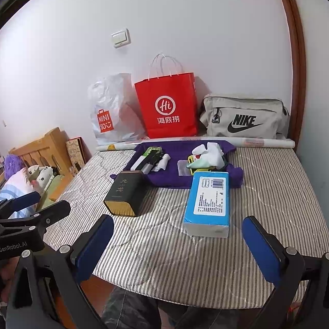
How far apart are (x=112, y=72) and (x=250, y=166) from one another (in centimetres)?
76.4

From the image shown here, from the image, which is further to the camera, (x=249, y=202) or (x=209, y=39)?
(x=209, y=39)

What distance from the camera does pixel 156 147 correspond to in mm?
601

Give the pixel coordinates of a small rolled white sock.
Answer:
[163, 163]

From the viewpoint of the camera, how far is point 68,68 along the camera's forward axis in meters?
0.700

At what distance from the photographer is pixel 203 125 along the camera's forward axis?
0.686 m

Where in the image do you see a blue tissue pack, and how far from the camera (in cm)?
[208, 202], 31.4 cm

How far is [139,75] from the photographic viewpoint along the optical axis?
67.5 cm

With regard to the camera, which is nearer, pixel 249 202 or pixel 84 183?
pixel 249 202

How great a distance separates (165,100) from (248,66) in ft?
1.337

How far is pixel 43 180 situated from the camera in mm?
1056

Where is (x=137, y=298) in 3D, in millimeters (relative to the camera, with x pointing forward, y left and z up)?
(318, 85, -365)

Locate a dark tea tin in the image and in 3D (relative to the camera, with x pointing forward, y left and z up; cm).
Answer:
[125, 193], at (38.4, 9.9, -7.2)

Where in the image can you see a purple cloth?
(172, 174)

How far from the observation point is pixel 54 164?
3.693ft

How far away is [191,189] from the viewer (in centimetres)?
36.2

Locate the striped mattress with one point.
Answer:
[273,192]

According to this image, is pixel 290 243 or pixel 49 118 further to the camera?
pixel 49 118

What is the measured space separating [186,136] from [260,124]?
1.049 ft

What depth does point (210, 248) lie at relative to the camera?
0.939ft

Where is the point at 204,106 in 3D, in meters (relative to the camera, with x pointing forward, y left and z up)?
(0.638, -0.168, 0.254)

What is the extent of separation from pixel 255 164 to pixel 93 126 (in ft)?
2.411
